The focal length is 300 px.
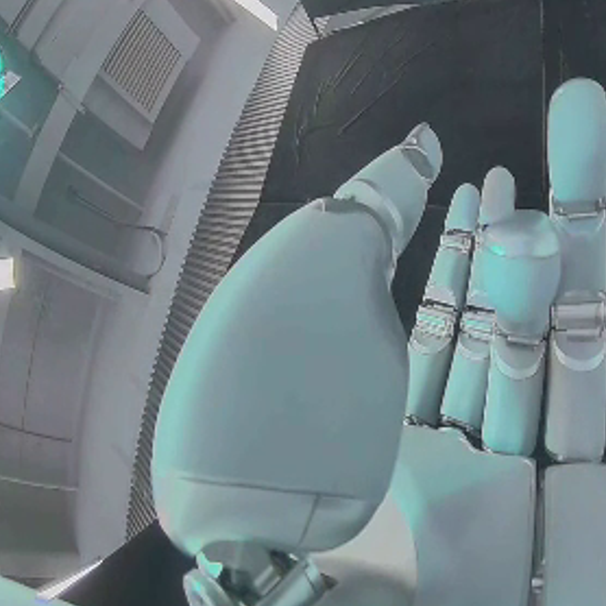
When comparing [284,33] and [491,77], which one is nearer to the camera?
[491,77]

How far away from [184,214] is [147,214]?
0.327 metres

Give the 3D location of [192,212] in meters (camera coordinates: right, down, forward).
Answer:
(-0.717, -0.437, 1.838)

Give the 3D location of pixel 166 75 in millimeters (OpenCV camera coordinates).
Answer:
(-1109, -1299, 1906)

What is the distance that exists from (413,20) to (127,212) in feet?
6.636

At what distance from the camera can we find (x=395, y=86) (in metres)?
0.983

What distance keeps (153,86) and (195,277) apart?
1269mm

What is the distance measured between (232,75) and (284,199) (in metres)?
1.326

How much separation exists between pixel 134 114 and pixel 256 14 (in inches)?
44.15

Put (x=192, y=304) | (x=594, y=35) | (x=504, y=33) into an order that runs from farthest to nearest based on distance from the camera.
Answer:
1. (x=192, y=304)
2. (x=504, y=33)
3. (x=594, y=35)

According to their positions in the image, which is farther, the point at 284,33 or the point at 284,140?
the point at 284,33

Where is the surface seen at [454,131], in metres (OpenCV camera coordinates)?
(0.460, -0.428, 0.774)

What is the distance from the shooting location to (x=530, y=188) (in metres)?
0.588

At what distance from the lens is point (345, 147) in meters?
1.087

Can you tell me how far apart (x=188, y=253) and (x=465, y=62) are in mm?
1656

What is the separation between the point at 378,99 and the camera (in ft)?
3.371

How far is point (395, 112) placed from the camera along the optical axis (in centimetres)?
95.3

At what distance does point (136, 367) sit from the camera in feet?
5.517

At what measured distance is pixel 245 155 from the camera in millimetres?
1654

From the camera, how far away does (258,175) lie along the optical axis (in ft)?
4.914

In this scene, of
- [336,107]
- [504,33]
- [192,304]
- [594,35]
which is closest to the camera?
[594,35]

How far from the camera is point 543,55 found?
1.917ft
